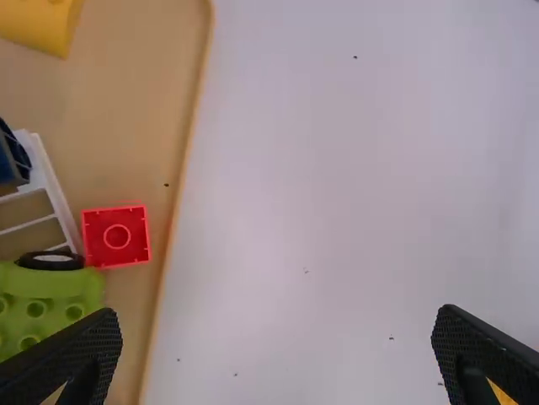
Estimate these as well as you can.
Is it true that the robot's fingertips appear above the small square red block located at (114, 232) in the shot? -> No.
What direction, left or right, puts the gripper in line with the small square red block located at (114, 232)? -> My answer: left.
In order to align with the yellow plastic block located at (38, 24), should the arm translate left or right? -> For the yellow plastic block located at (38, 24), it's left.
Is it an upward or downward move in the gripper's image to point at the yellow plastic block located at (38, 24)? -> I'd say up.
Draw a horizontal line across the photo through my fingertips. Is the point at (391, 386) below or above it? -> In the photo, the point at (391, 386) is below the fingertips.
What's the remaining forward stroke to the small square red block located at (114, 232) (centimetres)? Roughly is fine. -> Around 8 centimeters forward.
